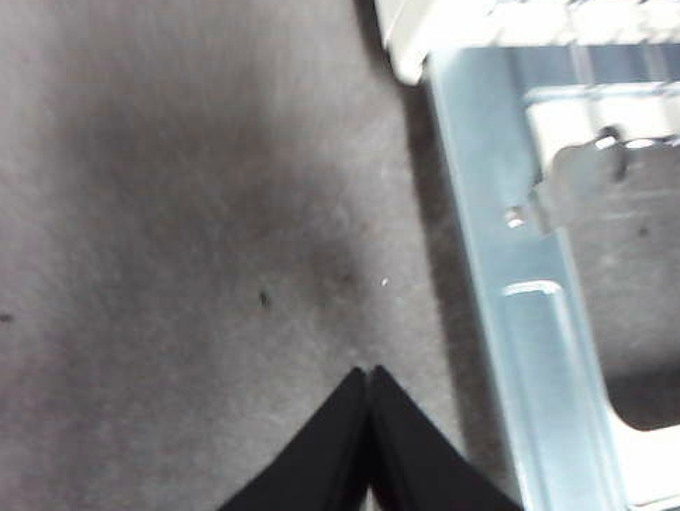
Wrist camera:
<question>I'm checking: the spot at pixel column 454, row 338 further than 20 in from the camera?</question>
<answer>no</answer>
<question>Taking depth into account, what's the distance between the spot at pixel column 639, row 249 and the table at column 120, row 245? No need to be exact.</question>
<answer>7 in</answer>
<question>I want the one farther from the camera, the spot at pixel column 610, row 287 or the table at column 120, row 245.</question>
<answer>the spot at pixel column 610, row 287</answer>
<question>What distance is there between the spot at pixel column 238, row 7 and the spot at pixel column 248, row 431? No need to be exact.</question>
<answer>6 in</answer>
<question>depth of the spot at pixel column 639, row 249
No need to be exact.</question>
<answer>10 in</answer>
<question>Guess how far the spot at pixel column 248, row 431 is from the lens. No need to be exact.</question>
<answer>8 in</answer>
<question>How far into the scene is the spot at pixel column 393, row 444, counting from the camera? No need to be exact.</question>
<answer>4 in</answer>
